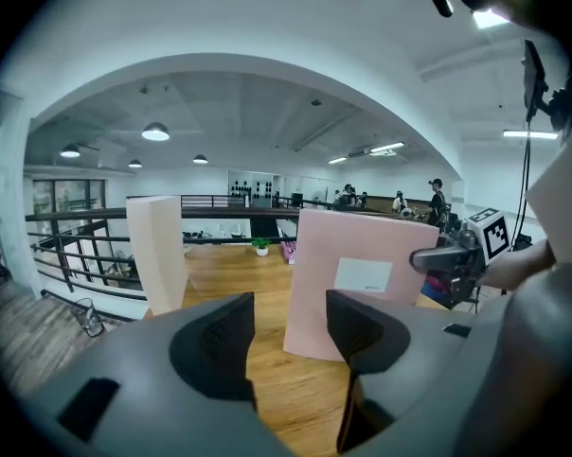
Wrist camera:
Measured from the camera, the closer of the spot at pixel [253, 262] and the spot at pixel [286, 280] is the spot at pixel [286, 280].
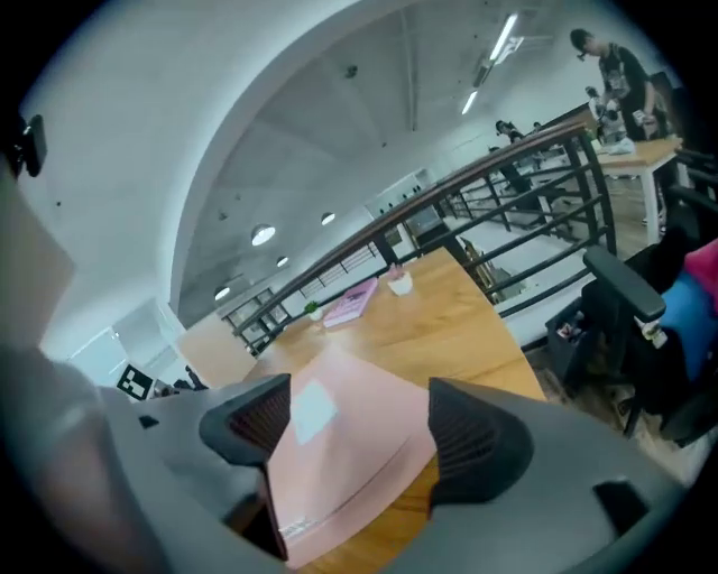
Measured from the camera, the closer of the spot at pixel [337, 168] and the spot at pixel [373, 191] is the spot at pixel [337, 168].
